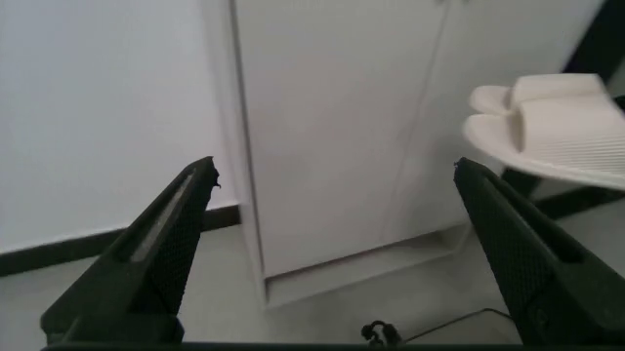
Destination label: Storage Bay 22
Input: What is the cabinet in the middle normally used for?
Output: It is normally used for storing things.
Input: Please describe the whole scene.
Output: The view is tilted and a little blurry, showing a cabinet standing against a wall in a room with a pale floor. Two gripper fingers reach in from the lower corners, and a small dark object with a thin cable lies on the floor between them. A pale object with a curved edge comes in from the right side.
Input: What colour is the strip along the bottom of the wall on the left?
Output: Black or very dark.
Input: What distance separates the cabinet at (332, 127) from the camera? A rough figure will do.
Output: Approx. 38 centimeters.
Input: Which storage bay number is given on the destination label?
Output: The label gives storage bay 22.
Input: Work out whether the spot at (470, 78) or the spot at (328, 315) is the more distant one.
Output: The spot at (328, 315).
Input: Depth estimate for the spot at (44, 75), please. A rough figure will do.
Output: Approx. 45 centimeters.
